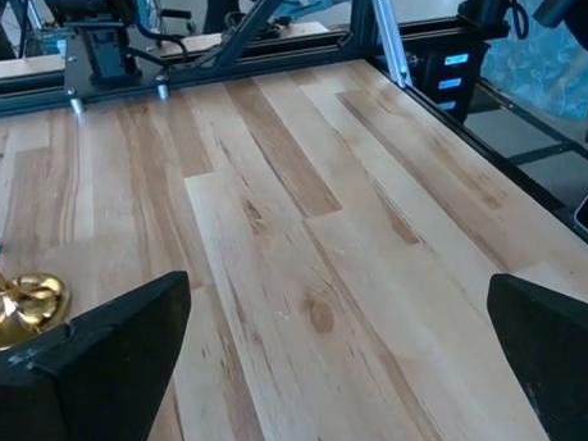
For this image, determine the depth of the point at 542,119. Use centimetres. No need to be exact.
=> Roughly 225 cm.
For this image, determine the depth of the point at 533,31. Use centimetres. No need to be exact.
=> Roughly 228 cm.
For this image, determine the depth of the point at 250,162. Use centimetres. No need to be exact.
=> Roughly 45 cm.
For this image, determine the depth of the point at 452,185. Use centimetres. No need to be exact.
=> Roughly 42 cm.
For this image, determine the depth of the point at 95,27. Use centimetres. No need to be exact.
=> Roughly 50 cm.
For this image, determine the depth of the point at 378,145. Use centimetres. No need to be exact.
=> Roughly 48 cm.
